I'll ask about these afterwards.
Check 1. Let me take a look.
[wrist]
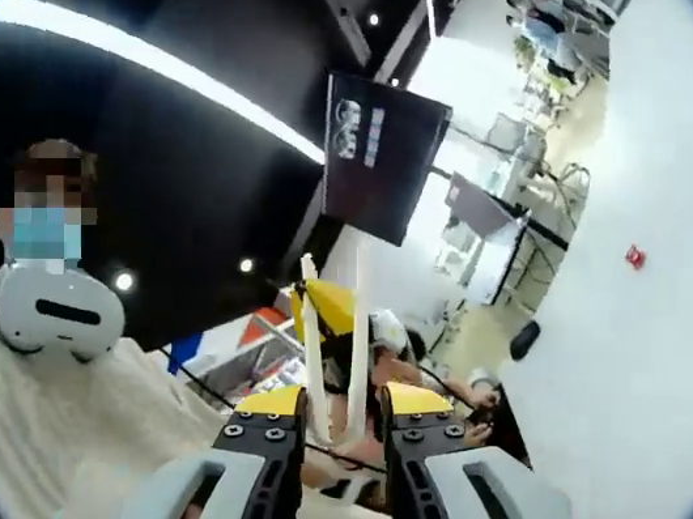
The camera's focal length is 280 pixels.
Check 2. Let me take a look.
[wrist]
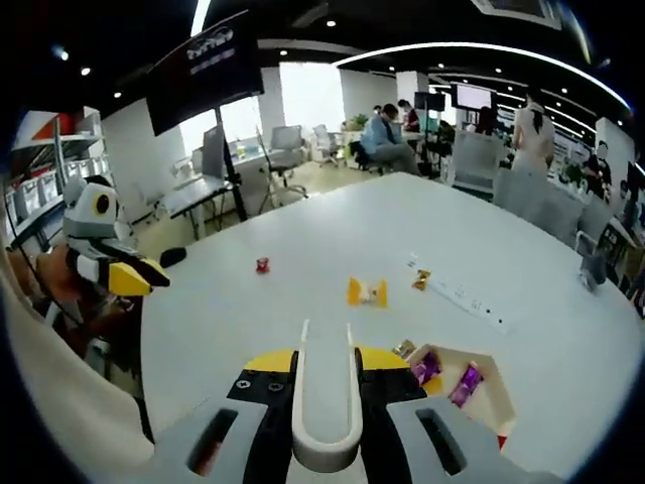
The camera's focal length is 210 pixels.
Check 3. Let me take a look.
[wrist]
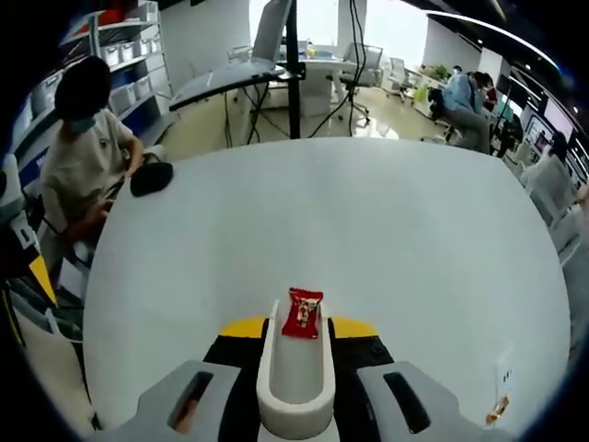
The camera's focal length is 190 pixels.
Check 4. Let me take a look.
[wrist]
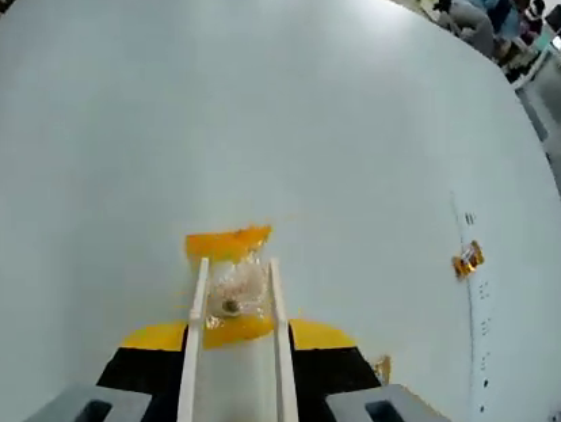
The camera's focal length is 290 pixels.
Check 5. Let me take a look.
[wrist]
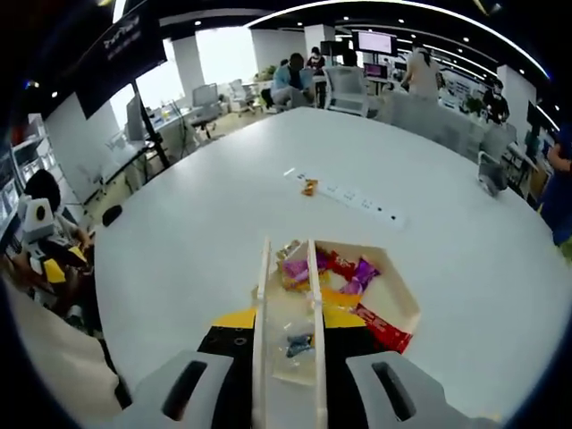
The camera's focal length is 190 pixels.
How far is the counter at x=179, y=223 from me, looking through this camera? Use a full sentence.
Looking through the camera, the counter at x=179, y=223 is about 0.38 m away.

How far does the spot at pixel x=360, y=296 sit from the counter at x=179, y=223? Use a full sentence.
The Euclidean distance from the counter at x=179, y=223 to the spot at pixel x=360, y=296 measures 0.39 m.

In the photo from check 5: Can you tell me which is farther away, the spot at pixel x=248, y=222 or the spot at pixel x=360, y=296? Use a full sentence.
As for the spot at pixel x=248, y=222 and the spot at pixel x=360, y=296, the farther away is the spot at pixel x=248, y=222.

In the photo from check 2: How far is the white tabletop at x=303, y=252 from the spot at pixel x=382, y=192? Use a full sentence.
The 3D distance between the white tabletop at x=303, y=252 and the spot at pixel x=382, y=192 comes to 0.47 m.

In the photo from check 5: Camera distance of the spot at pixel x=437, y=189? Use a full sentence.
Measured from the camera, the spot at pixel x=437, y=189 is 0.37 m away.

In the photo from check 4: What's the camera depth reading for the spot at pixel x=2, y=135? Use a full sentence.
Looking through the camera, the spot at pixel x=2, y=135 is about 0.15 m away.

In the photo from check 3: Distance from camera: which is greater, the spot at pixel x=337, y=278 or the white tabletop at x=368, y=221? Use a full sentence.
Of the two, the spot at pixel x=337, y=278 and the white tabletop at x=368, y=221, the farther is the white tabletop at x=368, y=221.

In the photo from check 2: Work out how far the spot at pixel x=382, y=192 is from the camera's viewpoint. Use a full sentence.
From the lens, the spot at pixel x=382, y=192 is about 0.80 m away.

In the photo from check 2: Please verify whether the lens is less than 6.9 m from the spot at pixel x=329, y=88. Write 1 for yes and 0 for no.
1

